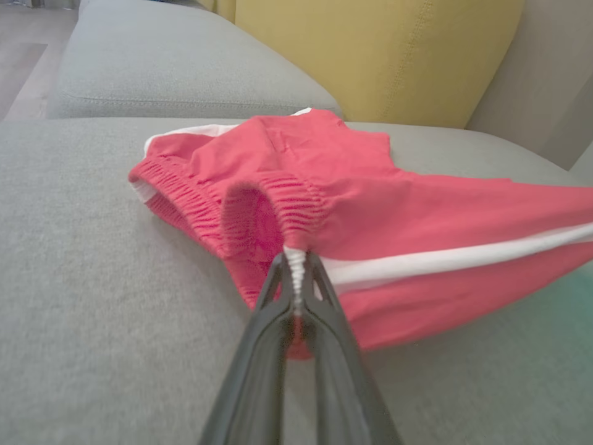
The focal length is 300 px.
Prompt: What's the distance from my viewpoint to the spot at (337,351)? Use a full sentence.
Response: The camera sees the spot at (337,351) at a depth of 6.5 centimeters.

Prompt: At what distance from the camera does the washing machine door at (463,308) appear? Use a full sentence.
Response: I can't tell, because I don't see any washing machine door.

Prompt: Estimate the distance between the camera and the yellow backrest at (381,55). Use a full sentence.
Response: From the viewpoint of this photo, the yellow backrest at (381,55) is 62.9 centimeters away.

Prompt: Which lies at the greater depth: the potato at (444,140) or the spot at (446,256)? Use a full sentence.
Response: I'd need a view that shows the potato, and this one doesn't.

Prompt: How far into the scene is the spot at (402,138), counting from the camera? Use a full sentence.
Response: The depth of the spot at (402,138) is 43.8 centimeters.

